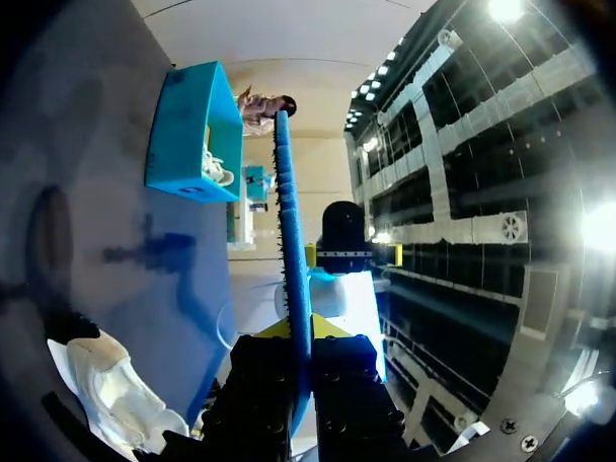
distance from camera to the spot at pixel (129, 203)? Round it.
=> About 0.29 m from the camera.
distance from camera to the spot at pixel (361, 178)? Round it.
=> About 6.39 m from the camera.
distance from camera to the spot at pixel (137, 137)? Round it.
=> About 0.29 m from the camera.
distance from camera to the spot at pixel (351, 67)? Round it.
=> About 1.48 m from the camera.
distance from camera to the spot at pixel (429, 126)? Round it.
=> About 3.69 m from the camera.
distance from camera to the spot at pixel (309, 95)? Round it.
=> About 2.01 m from the camera.
